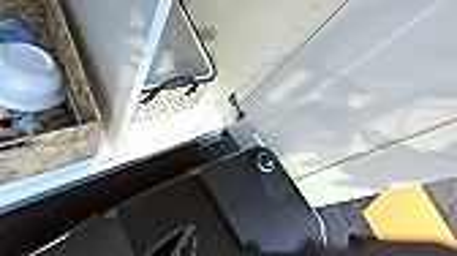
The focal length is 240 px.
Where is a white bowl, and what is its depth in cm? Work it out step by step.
Location: (31, 91)
Edges: (32, 47), (32, 110)
Apparent size = 110 - 47 = 63 px
Actual size ≈ 14.0 cm
Depth = focal length · actual size / apparent size = 240 · 14.0 / 63 = 53.3 cm
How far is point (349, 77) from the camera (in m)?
0.520
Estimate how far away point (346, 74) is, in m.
0.521
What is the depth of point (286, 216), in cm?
60.3
